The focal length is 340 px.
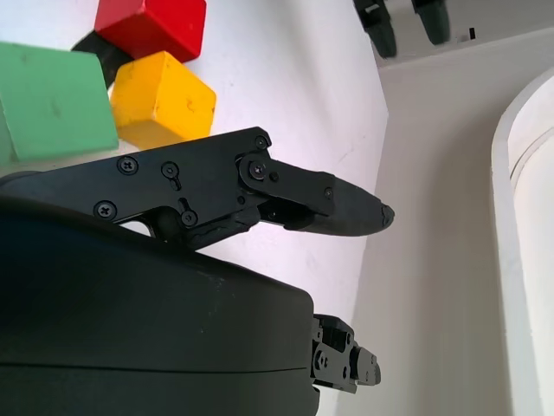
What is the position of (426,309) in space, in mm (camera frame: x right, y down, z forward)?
(316, 225, 754)

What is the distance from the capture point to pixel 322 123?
0.552 m

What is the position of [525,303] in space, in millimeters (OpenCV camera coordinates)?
(378, 149, 530)

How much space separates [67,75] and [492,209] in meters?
0.728

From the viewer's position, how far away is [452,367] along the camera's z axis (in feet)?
2.191

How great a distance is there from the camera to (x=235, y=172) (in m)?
0.091

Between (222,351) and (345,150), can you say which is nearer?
(222,351)

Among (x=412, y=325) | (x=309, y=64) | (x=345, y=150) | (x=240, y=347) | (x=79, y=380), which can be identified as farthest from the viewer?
(x=412, y=325)

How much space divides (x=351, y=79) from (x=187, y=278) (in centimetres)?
69.7

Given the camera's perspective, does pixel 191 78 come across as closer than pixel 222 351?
No

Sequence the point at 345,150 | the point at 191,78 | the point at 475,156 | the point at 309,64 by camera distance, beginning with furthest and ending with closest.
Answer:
the point at 475,156, the point at 345,150, the point at 309,64, the point at 191,78

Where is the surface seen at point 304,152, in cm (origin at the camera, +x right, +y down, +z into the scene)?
(2.9, -8.2, 49.2)

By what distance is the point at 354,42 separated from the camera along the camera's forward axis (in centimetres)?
70.1

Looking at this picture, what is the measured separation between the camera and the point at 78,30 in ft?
0.683

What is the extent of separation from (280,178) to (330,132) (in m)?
0.501

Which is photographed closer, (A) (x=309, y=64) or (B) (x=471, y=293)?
(A) (x=309, y=64)

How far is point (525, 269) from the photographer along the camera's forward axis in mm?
734

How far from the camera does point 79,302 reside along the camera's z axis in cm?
5.1

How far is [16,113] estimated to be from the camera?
0.449 feet

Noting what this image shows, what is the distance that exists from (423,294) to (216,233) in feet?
2.593

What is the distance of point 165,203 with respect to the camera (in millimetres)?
79

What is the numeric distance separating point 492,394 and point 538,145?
2.179 ft
